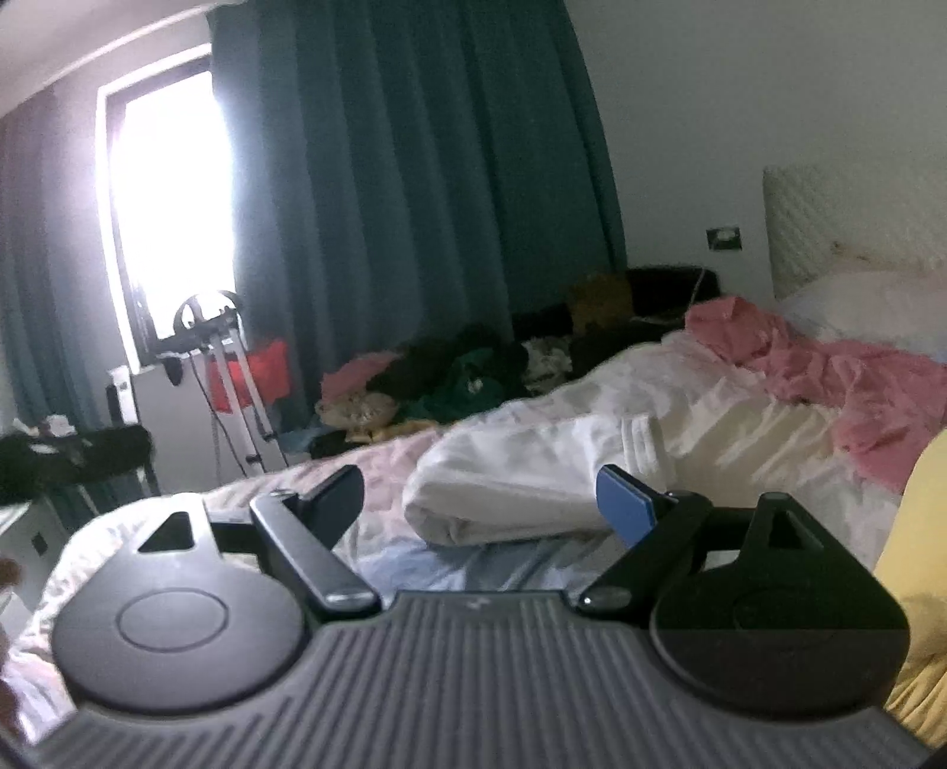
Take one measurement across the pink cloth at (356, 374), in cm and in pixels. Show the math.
Physical size: about 33.7 cm
Endpoints: (321, 394), (396, 353)
Size in the image = sqrt((396 - 321)^2 + (394 - 353)^2) = 85 px
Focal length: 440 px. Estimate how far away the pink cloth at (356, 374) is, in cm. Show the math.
Distance from the camera = focal length * physical size / size in the image = 440 * 33.7 / 85 = 174.4 cm
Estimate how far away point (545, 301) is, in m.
1.908
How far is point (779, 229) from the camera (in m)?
1.173
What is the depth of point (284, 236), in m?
1.570
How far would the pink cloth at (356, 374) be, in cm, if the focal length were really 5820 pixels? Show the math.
Distance from the camera = focal length * physical size / size in the image = 5820 * 33.7 / 85 = 2307.5 cm
